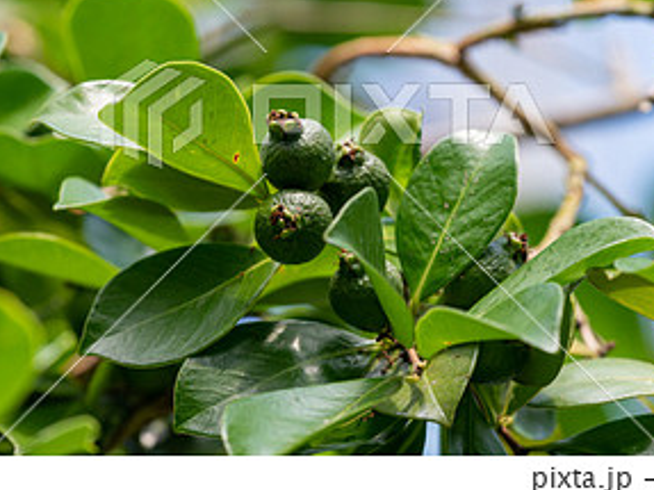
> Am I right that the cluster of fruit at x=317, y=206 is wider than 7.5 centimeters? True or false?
false
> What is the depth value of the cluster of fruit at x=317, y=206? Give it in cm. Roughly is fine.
42 centimeters
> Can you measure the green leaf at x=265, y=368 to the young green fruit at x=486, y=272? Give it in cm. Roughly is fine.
7 centimeters
